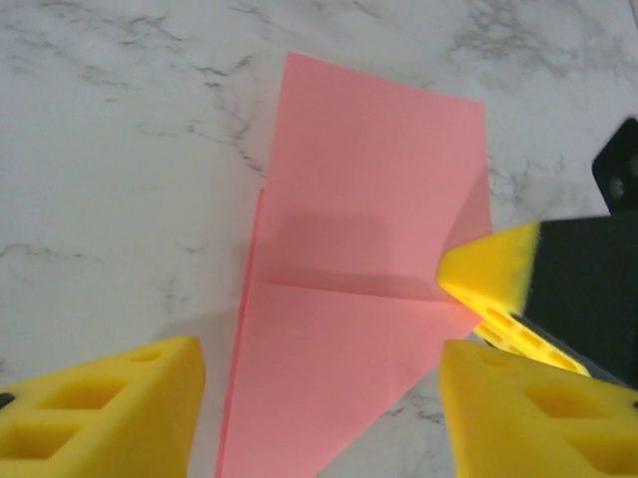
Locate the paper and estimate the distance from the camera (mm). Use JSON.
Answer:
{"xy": [359, 300], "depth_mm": 149}

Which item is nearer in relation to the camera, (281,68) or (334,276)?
(334,276)

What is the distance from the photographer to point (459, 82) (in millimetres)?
267

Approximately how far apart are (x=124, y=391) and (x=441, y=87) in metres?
0.25

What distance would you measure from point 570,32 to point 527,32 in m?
0.09

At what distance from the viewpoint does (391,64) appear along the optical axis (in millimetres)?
234

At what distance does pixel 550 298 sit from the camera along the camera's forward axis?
0.12 meters

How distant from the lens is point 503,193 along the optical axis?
0.877 feet

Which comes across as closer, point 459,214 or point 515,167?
point 459,214

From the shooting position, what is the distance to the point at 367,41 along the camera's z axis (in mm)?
228

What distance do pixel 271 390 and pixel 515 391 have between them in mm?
91

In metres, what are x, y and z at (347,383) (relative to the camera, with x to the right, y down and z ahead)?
(0.011, 0.054, 0.143)

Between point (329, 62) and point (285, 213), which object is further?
point (329, 62)

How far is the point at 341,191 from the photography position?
0.16 meters

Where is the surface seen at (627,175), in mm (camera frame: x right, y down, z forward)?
(141, -28, 175)

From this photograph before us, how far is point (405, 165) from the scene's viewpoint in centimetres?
16.6

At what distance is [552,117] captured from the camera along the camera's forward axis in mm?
327

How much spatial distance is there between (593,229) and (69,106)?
188 mm
